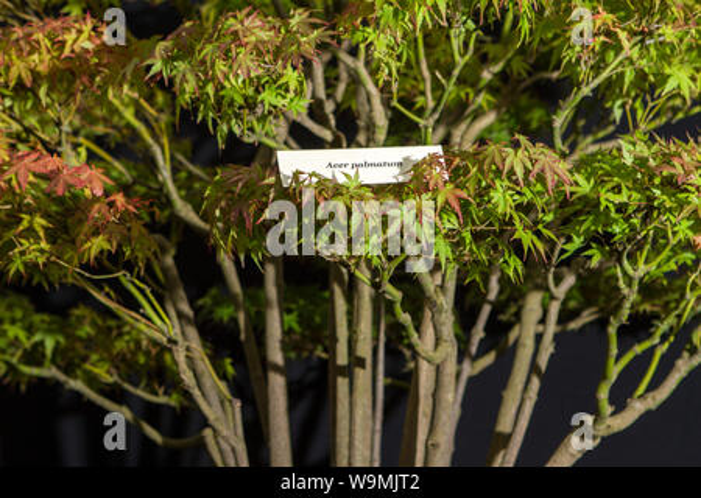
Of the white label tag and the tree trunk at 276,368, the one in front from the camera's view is the white label tag.
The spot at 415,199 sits 580 mm from the camera.
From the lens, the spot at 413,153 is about 614 mm away.
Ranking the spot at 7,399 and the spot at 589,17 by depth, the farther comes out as the spot at 7,399.
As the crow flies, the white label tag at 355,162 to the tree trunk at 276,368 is 238 mm.
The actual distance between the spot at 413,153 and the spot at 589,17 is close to 122 mm.
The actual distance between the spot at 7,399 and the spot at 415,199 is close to 539 mm.
